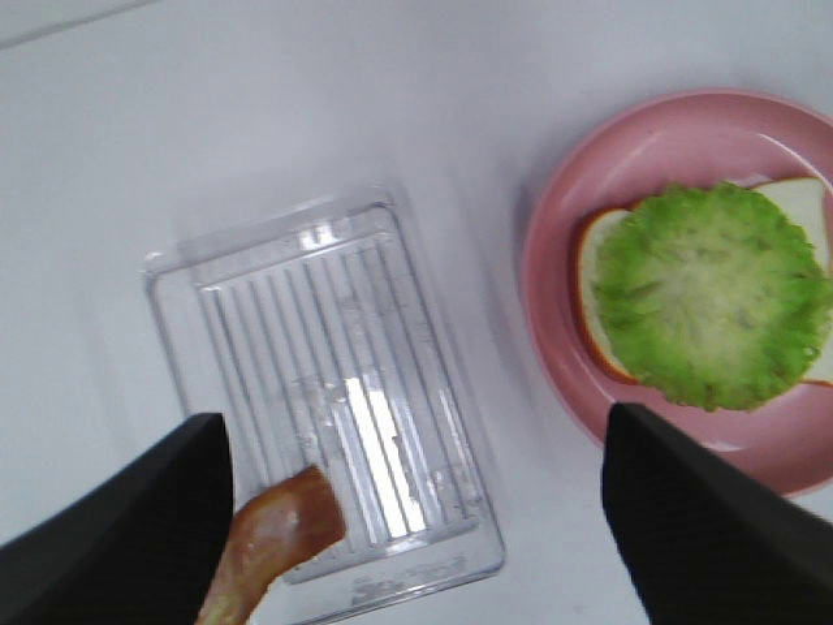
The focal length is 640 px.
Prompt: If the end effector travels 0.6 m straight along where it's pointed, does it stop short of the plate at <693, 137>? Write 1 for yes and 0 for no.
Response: 0

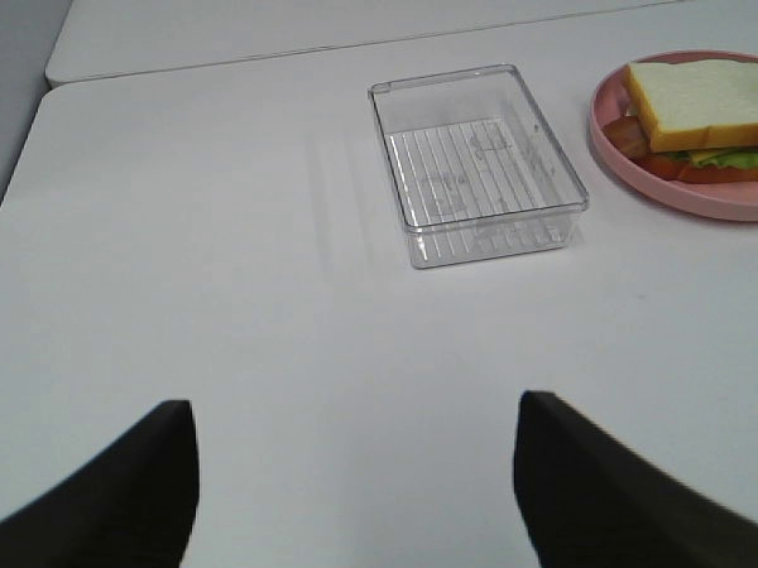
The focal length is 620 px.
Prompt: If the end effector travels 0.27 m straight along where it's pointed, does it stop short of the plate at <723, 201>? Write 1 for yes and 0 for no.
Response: 1

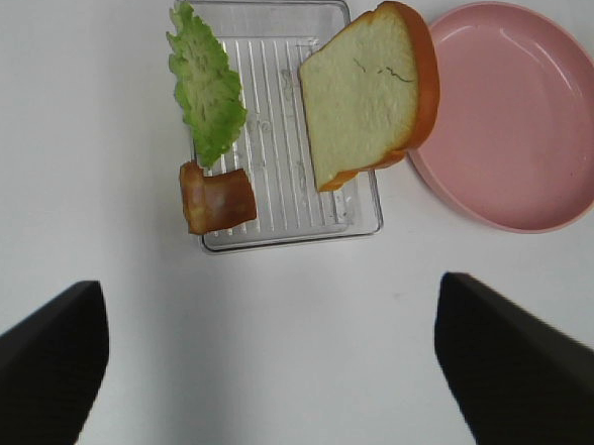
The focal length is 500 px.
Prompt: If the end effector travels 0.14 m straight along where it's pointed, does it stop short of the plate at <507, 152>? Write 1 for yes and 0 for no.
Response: 1

